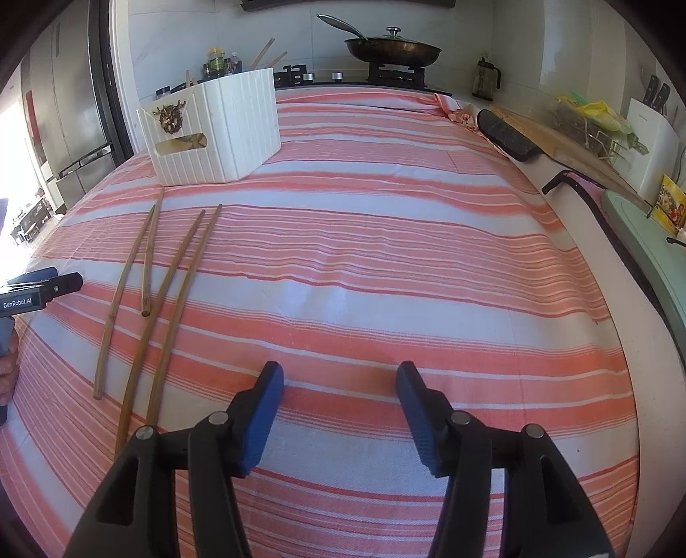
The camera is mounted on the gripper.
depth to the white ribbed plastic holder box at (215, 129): 211 millimetres
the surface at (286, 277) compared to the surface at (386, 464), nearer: the surface at (386, 464)
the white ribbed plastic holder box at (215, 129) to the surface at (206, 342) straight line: 220 millimetres
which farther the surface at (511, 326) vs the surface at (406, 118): the surface at (406, 118)
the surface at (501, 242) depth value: 184 millimetres
